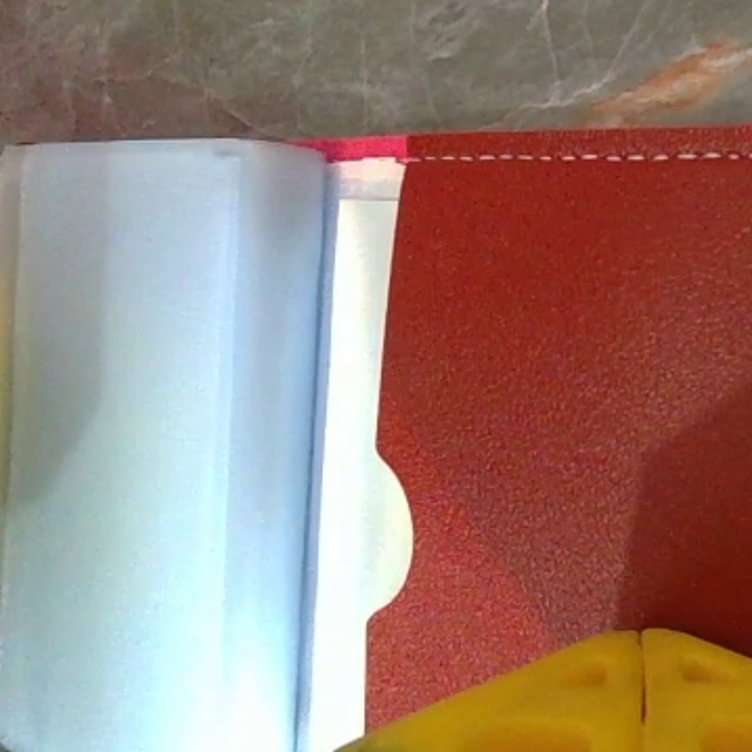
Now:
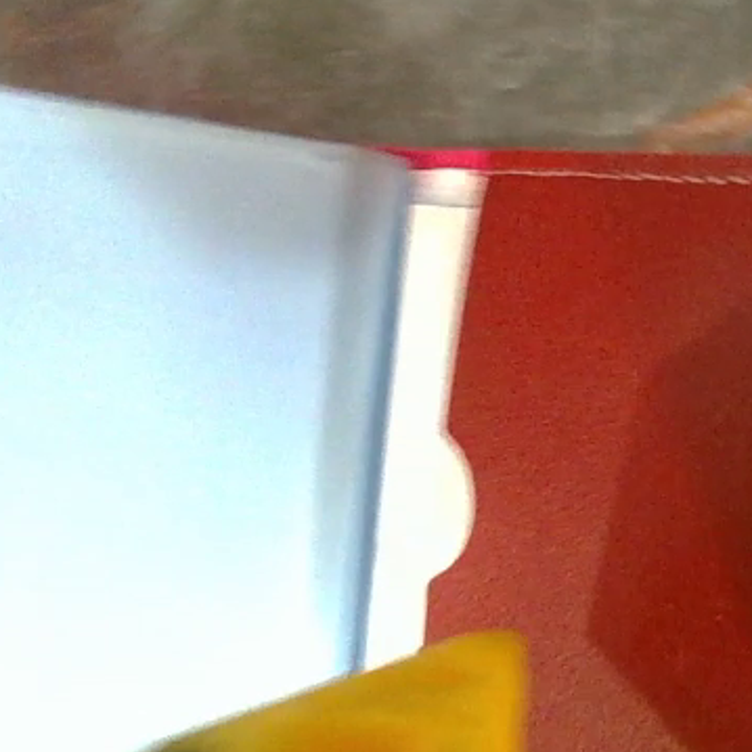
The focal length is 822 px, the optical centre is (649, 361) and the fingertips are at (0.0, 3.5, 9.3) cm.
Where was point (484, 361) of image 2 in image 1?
[415, 374]
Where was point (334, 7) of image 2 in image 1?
out of view
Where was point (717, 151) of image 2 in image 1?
[667, 123]
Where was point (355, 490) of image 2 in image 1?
[287, 522]
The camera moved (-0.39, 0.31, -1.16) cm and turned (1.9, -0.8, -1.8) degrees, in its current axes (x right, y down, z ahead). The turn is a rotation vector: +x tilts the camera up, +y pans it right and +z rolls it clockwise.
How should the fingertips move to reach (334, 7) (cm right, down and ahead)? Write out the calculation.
Match in image 1: out of view, so can't triangulate
Estimated depth ≈ 14.4 cm
Right of the camera = (x − centre x) × depth / focal length = (334 − 649) × 14.4 / 822 = -5.5 cm
Down from the camera = (y − centre y) × depth / focal length = (7 − 361) × 14.4 / 822 = -6.2 cm
Offset = (right, down, depth) − fingertips = (-5.5, -6.2, 14.4) − (0.0, 3.5, 9.3) = (-5.5, -9.7, 5.1) cm
Between the fingers? no
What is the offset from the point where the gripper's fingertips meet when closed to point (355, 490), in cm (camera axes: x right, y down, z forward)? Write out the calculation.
Match in image 1: (287, 522)
Lens distortion: small
Without the rotation = (287, 522) rotated by (-1.9, 0.8, 1.8) degrees = (293, 538)
Shift in x = 293 − 355 = -62 px
Pixels from centre = 293 − 649 = -356 px
Depth = (focal length × move right − pixels from centre × move ahead) / shift = (822 × (-0.39) − (-356) × (-1.16)) / (-62) = (-320.58 − 412.96) / (-62) = -733.54 / (-62) = 11.8 cm
Right of the camera = (x − centre x) × depth / focal length = (355 − 649) × 11.8 / 822 = -4.2 cm
Down from the camera = (y − centre y) × depth / focal length = (490 − 361) × 11.8 / 822 = 1.9 cm
Offset = (right, down, depth) − fingertips = (-4.2, 1.9, 11.8) − (0.0, 3.5, 9.3) = (-4.2, -1.6, 2.5) cm
Between the fingers? no
